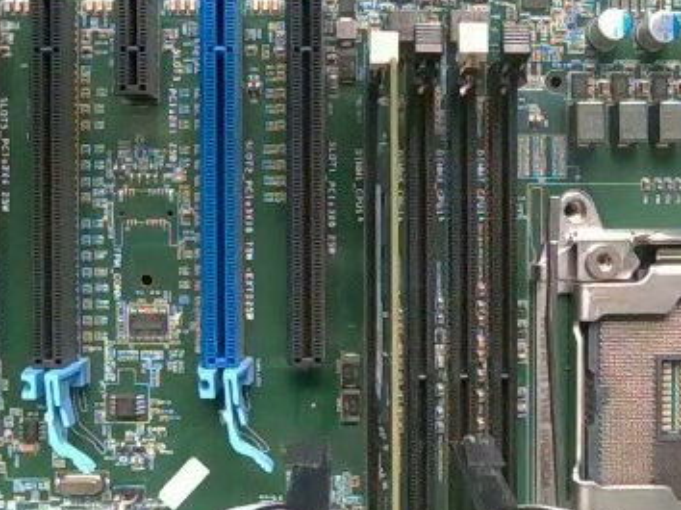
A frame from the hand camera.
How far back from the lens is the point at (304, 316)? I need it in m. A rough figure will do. around 0.19 metres
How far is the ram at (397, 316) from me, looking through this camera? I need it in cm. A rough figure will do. around 19 centimetres
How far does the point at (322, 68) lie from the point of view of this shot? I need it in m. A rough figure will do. around 0.18 metres
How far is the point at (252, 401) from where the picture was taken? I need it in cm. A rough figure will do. around 19 centimetres
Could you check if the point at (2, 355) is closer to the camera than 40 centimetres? yes
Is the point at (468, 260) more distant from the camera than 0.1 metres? yes
